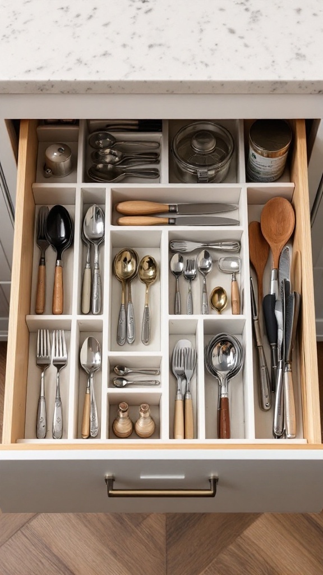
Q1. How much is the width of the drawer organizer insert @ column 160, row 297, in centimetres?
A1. 56 cm

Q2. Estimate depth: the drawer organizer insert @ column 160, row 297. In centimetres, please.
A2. 167 cm

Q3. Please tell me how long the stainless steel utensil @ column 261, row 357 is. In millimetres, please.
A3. 234 mm

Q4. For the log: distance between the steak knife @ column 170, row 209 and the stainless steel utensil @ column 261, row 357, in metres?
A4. 0.32 m

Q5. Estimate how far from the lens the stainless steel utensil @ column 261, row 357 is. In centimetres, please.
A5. 158 cm

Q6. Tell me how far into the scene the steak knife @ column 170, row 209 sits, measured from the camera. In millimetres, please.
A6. 1656 mm

